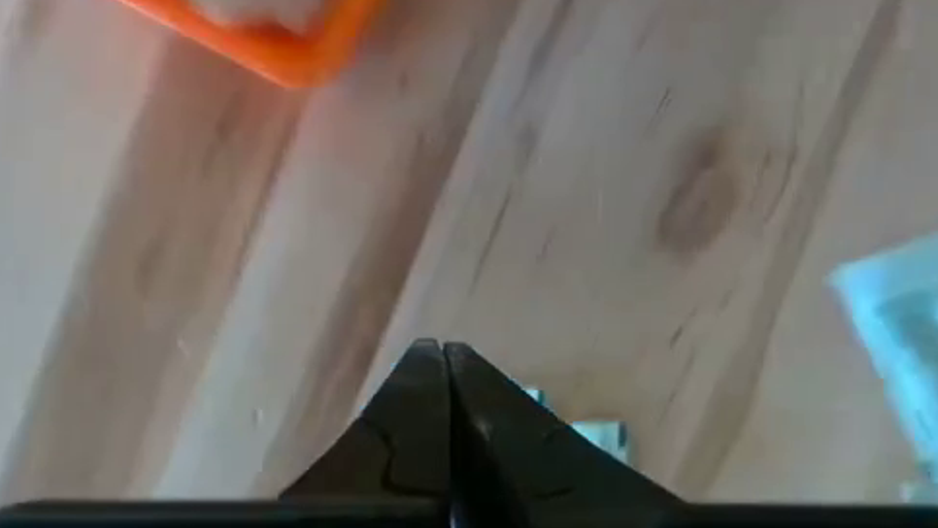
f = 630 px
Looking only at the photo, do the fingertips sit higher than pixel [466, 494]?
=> yes
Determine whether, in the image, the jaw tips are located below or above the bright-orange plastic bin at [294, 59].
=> below
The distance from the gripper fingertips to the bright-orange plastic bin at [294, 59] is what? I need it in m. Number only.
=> 0.097
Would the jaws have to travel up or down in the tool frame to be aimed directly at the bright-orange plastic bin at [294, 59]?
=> up
